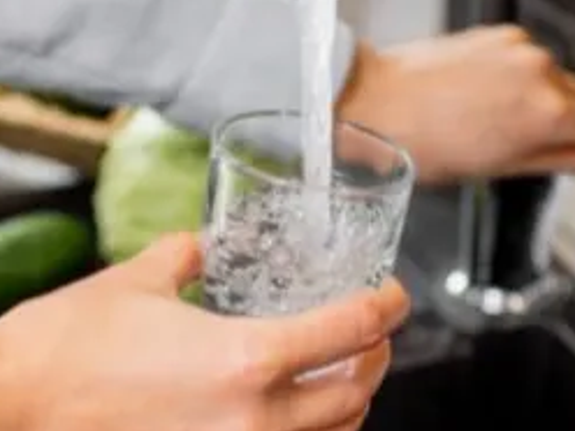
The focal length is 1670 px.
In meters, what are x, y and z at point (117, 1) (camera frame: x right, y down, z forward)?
(-0.07, -0.09, 0.72)

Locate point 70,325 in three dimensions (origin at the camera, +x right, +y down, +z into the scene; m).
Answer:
(-0.07, 0.04, 0.54)

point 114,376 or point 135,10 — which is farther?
point 135,10

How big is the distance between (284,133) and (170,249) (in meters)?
0.13

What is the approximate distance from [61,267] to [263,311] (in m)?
0.24

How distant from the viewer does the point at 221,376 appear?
53 centimetres

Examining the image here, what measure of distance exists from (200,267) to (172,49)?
0.17m

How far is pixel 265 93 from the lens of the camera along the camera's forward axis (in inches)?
29.5

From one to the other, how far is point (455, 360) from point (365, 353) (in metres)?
0.26

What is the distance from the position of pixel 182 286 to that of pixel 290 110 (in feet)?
0.54

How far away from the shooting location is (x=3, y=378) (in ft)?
1.72

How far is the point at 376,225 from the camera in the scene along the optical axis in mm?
621

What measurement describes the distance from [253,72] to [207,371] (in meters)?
0.24

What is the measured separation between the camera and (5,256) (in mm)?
828

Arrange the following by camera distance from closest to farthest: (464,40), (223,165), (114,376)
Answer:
1. (114,376)
2. (223,165)
3. (464,40)

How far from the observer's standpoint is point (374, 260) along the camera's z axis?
0.62 metres

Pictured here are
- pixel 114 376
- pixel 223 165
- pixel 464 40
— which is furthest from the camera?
pixel 464 40

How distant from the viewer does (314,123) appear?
0.66 metres

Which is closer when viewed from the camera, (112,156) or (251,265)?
(251,265)

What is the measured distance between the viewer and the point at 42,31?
73 cm

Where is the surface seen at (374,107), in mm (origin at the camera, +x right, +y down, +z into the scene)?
(39, -49, 757)

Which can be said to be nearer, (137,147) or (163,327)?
(163,327)

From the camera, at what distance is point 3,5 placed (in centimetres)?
72
